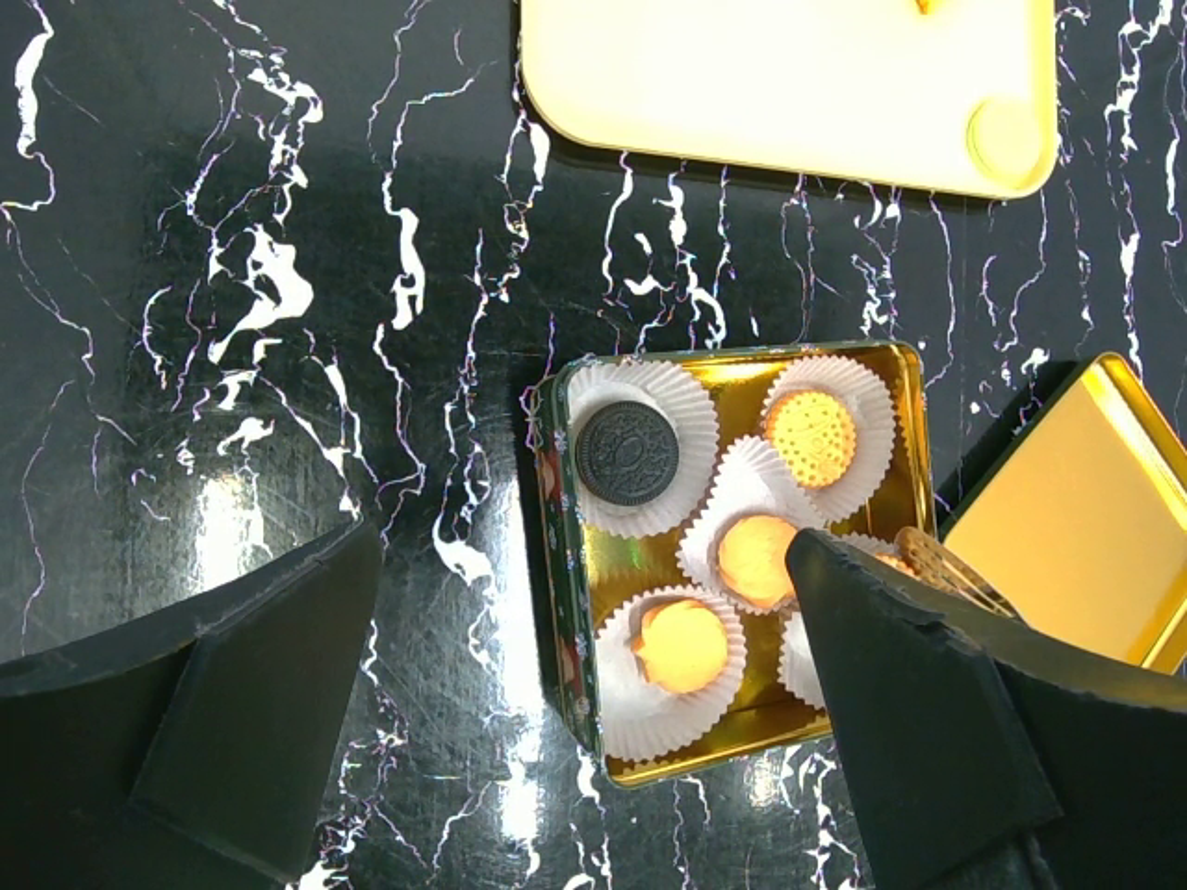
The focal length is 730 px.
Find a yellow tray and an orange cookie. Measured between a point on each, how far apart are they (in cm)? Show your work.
Yellow tray: pixel (880, 91), depth ≈ 38.2 cm
Orange cookie: pixel (809, 431), depth ≈ 34.8 cm
Offset across the image ≈ 18.9 cm
Depth offset = 38.2 − 34.8 = 3.4 cm
Straight-line distance = √(offset across the image² + depth offset²) = √(18.9² + 3.4²) = 19.2 cm
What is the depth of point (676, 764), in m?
0.297
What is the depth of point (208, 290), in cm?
28.8
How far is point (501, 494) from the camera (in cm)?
32.1
